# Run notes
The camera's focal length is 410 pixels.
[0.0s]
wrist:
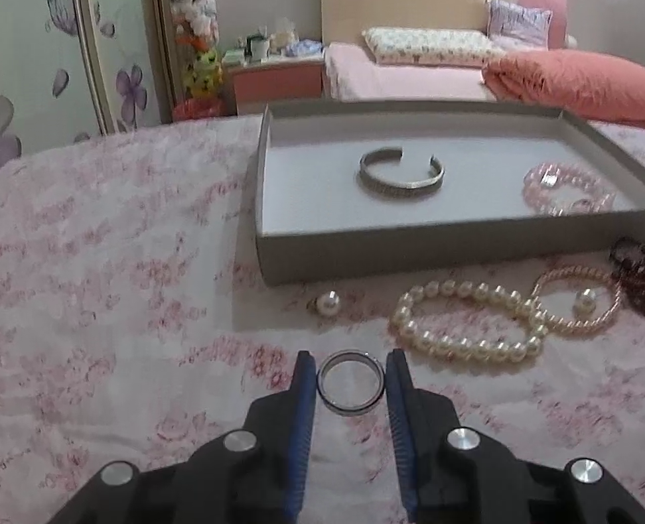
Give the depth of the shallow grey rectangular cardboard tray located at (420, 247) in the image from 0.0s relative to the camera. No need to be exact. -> Approx. 22 centimetres
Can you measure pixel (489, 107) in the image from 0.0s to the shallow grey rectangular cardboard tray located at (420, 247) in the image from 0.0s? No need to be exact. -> Approx. 25 centimetres
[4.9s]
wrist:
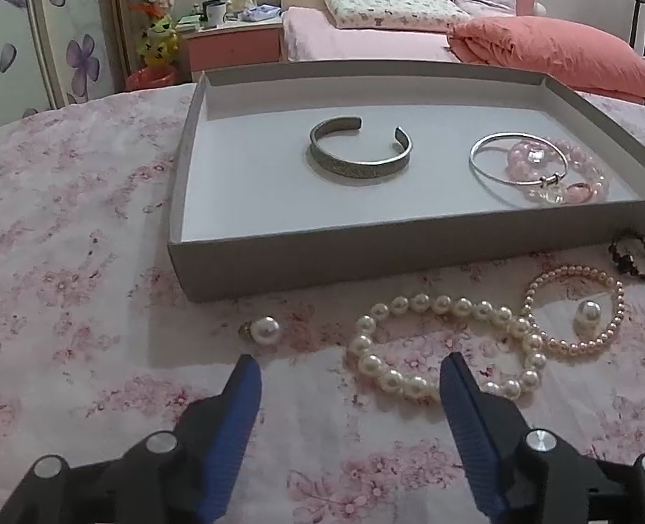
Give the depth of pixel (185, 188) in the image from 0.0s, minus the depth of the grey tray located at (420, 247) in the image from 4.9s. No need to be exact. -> 15 centimetres
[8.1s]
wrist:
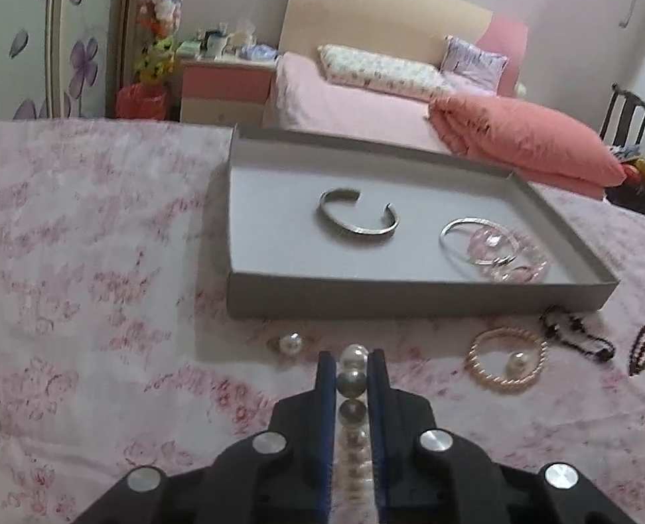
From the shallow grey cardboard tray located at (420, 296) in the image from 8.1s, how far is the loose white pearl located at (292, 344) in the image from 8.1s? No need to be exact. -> Approx. 8 centimetres
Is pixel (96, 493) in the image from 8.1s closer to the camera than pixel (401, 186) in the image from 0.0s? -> Yes
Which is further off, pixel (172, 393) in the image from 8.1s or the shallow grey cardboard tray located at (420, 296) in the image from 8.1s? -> The shallow grey cardboard tray located at (420, 296) in the image from 8.1s
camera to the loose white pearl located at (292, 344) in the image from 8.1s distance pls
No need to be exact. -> Approx. 22 centimetres
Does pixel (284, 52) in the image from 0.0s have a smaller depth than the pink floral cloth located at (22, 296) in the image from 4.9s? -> No
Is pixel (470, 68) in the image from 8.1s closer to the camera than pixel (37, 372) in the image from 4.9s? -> No
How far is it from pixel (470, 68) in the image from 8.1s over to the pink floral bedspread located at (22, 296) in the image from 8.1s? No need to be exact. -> Approx. 240 centimetres
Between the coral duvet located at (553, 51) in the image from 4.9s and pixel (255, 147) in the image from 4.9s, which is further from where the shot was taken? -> The coral duvet located at (553, 51) in the image from 4.9s
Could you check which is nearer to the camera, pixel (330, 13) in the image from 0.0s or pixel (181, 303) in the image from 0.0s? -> Pixel (181, 303) in the image from 0.0s
